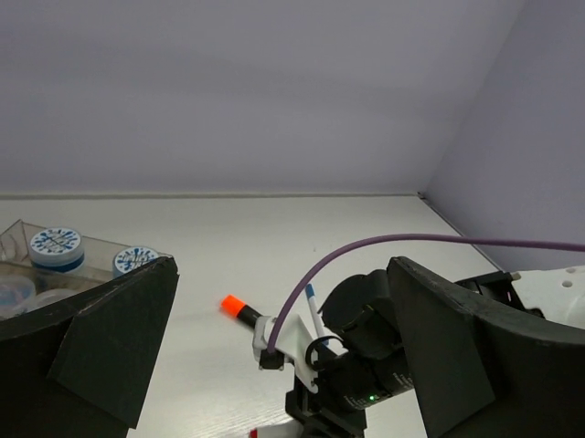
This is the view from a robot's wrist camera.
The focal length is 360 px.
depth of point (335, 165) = 93 cm
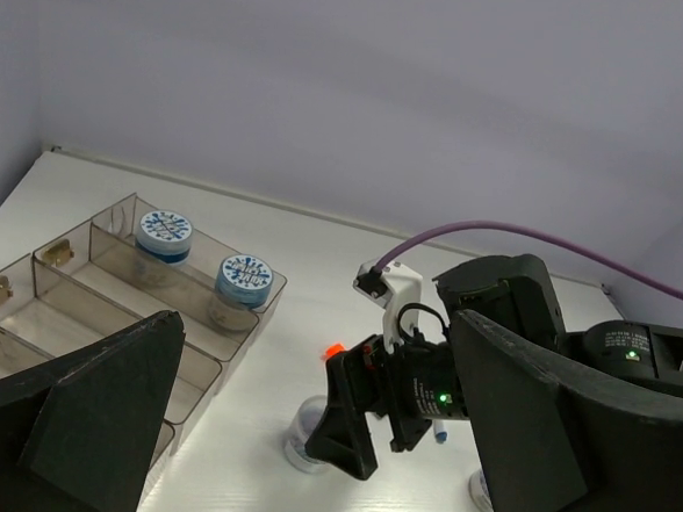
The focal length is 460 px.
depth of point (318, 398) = 45 cm
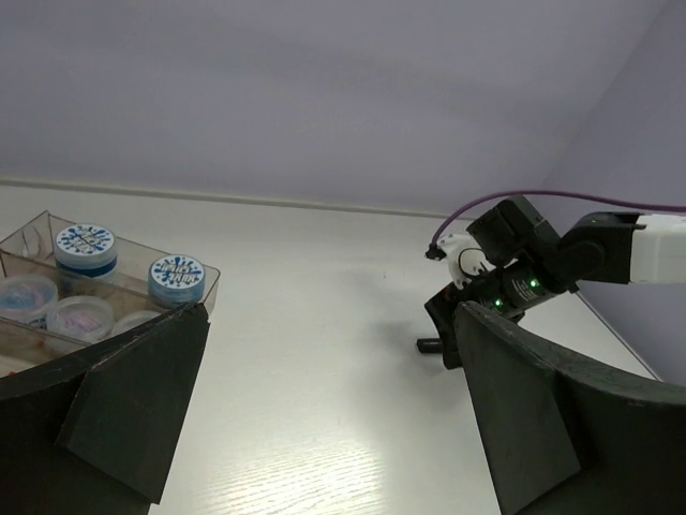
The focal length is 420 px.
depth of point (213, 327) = 54 cm
